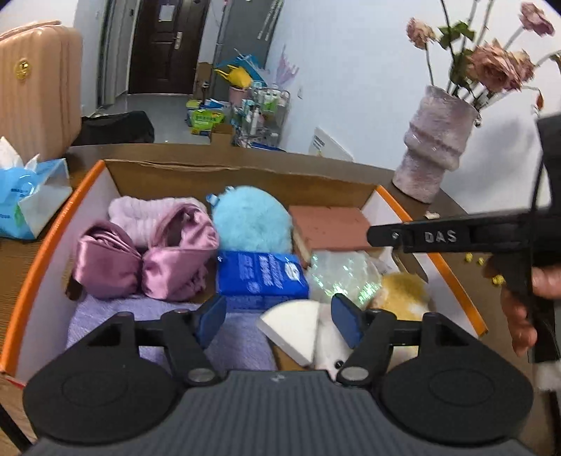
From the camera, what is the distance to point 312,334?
0.15 meters

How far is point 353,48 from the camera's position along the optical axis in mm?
1016

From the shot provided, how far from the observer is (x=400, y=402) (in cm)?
4.6

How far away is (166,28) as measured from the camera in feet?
9.52

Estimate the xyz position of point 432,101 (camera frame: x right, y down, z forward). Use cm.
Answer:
(29.5, -25.5, 39.5)

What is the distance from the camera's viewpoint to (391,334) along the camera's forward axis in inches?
3.22

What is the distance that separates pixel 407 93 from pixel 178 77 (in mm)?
4074

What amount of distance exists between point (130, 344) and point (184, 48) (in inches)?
181.65

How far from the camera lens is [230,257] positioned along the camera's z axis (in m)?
0.22

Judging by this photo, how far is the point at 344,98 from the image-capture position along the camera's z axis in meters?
1.13

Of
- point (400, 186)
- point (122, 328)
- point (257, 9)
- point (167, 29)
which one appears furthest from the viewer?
point (167, 29)

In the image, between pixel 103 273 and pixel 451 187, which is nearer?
pixel 103 273

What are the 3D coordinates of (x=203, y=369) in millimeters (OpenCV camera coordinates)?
(-21, 36, 62)

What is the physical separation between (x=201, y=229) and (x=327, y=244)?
12.4 centimetres

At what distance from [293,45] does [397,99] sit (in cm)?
137.1

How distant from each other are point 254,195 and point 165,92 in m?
4.51

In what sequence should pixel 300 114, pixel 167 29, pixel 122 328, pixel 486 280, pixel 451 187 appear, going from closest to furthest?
1. pixel 122 328
2. pixel 486 280
3. pixel 451 187
4. pixel 300 114
5. pixel 167 29

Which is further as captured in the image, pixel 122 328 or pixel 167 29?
pixel 167 29

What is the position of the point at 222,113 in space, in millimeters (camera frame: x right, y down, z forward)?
(-562, -1192, 2350)

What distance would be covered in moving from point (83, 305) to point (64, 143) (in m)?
0.32

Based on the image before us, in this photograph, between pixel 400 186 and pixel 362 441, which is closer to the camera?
pixel 362 441

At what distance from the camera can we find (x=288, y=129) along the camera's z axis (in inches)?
69.87

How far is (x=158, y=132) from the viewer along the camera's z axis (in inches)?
92.90
